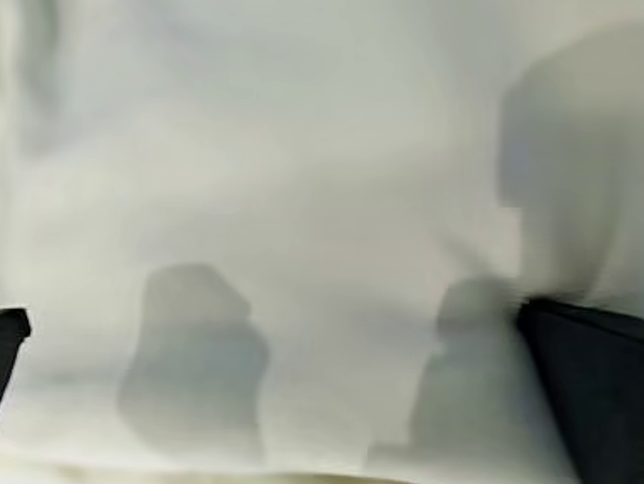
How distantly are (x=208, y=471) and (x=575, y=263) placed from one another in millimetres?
81

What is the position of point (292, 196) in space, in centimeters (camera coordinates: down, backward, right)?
(-0.9, -10.6, -0.6)

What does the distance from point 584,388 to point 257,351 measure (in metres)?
0.058

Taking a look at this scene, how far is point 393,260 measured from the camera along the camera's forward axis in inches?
3.86

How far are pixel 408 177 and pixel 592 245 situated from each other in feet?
0.112

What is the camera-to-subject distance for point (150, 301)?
11.0 cm

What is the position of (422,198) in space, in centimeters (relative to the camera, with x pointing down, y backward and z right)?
(-0.8, -9.8, 1.9)

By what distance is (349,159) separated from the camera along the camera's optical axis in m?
0.104

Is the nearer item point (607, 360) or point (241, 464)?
point (607, 360)

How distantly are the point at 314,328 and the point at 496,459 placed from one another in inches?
1.55

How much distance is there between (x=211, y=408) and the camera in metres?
0.101

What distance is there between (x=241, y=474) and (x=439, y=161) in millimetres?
73

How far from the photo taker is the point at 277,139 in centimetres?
11.0

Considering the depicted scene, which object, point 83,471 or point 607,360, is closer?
point 607,360

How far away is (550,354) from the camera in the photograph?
0.269ft

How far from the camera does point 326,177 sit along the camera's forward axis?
0.105 metres

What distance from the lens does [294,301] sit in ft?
0.326

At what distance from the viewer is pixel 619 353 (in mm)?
67

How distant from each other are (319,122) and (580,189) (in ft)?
0.164

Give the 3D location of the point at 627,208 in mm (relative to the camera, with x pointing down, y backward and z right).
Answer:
(-5, -87, 50)

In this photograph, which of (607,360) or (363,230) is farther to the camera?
(363,230)
